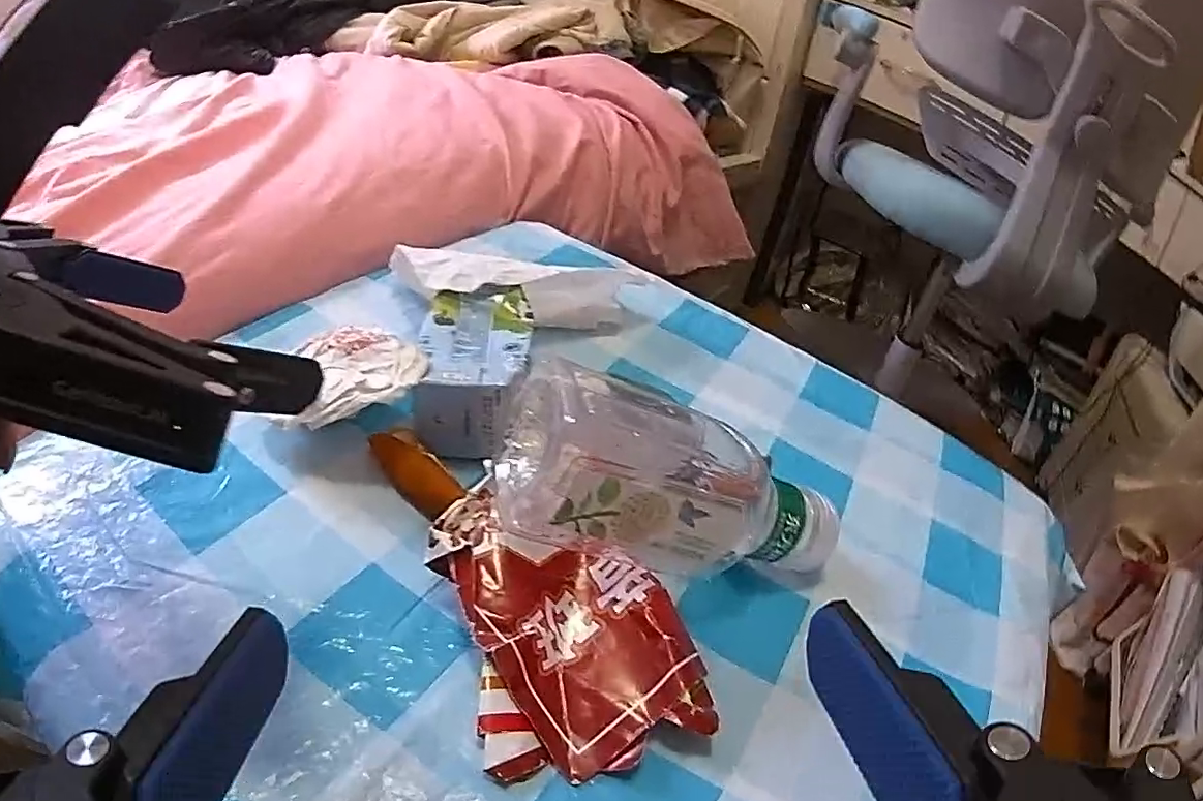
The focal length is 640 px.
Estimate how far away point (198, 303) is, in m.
0.343
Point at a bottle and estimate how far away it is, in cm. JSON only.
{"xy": [650, 487], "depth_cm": 24.1}
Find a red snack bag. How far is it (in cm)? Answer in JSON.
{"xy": [598, 663], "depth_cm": 22.4}
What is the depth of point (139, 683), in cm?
18.9
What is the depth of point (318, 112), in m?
0.561
